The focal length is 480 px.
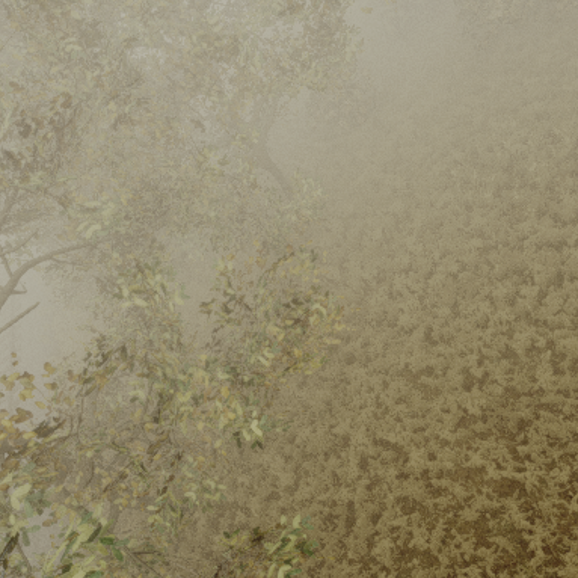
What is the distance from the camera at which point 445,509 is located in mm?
10470

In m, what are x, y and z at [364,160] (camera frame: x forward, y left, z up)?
(20.53, -3.10, 5.21)

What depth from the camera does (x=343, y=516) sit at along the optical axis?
11.3 meters

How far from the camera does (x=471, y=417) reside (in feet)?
38.0

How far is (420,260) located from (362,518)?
25.4 feet

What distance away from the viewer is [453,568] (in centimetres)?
964

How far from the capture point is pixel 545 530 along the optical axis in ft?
30.7

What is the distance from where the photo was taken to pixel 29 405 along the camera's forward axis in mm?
20160

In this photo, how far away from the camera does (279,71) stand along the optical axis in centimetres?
1344

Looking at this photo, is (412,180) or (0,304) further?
(412,180)

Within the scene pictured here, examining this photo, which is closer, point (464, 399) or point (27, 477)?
point (27, 477)

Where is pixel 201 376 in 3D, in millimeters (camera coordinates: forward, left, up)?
(8680, 1601, -1624)

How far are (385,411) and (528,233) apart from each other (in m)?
6.61

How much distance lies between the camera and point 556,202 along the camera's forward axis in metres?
14.1

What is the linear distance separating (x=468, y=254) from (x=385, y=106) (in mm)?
10776

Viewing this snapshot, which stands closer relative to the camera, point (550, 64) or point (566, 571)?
point (566, 571)

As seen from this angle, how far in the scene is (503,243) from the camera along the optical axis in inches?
577

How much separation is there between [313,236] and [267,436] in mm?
8039

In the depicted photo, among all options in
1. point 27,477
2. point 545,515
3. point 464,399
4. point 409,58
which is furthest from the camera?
point 409,58

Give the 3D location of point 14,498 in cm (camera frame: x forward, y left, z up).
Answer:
(599, 356, -273)

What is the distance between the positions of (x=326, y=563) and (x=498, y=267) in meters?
9.10

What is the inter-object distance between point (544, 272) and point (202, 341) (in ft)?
36.7

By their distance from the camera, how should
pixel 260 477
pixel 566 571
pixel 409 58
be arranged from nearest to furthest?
pixel 566 571, pixel 260 477, pixel 409 58
